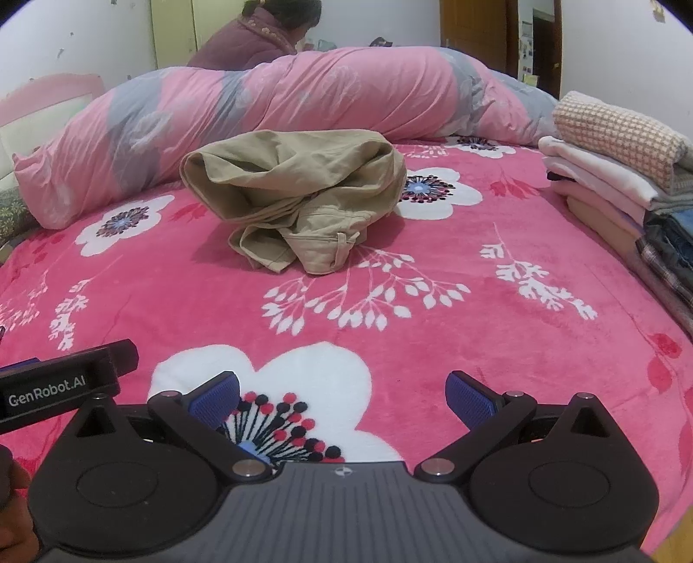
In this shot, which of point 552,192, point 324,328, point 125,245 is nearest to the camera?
point 324,328

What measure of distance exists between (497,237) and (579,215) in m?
0.234

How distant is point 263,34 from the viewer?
0.678 metres

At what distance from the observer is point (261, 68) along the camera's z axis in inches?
22.78

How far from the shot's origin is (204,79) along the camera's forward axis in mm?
560

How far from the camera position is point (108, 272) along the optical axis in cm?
40.2

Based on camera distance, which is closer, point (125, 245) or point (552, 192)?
point (125, 245)

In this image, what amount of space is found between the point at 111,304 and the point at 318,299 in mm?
271

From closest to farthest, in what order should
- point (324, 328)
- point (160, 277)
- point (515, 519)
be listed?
point (515, 519) < point (324, 328) < point (160, 277)

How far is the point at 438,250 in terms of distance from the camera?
38.4 centimetres

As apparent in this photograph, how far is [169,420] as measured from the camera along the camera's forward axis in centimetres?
6.7

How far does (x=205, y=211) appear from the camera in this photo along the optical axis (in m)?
0.535

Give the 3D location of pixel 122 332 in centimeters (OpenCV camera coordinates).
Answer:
(-24.8, 3.7, 29.4)

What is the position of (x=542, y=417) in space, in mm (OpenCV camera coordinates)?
(55, 33, 75)

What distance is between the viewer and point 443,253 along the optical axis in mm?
379

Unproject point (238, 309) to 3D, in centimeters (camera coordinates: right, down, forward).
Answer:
(-11.2, 1.0, 32.0)

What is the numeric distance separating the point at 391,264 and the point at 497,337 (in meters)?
0.149

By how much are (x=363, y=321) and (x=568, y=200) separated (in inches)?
19.64

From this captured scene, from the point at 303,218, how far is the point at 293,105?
1.362ft

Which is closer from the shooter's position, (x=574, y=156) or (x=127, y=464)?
(x=127, y=464)

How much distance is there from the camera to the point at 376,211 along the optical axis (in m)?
0.371

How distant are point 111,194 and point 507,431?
85.5 centimetres
